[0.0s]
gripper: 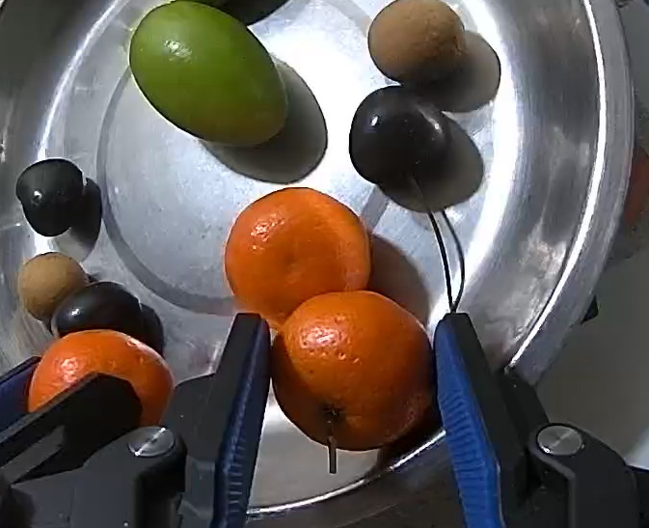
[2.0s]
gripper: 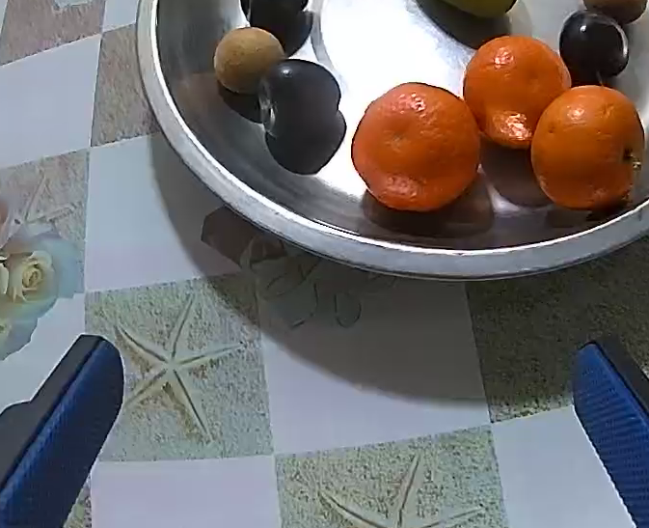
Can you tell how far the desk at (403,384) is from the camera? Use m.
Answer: Roughly 0.180m
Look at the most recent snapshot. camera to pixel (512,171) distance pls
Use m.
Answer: Roughly 0.191m
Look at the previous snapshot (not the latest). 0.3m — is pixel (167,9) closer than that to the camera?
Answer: Yes
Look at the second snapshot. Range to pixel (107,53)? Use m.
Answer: Roughly 0.241m
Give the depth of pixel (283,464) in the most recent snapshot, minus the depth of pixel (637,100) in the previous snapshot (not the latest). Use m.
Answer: 0.035m
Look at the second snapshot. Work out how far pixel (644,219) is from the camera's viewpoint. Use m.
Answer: Roughly 0.148m
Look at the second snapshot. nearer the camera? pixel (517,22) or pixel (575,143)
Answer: Pixel (575,143)
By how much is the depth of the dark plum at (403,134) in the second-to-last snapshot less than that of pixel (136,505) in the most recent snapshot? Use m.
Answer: 0.033m
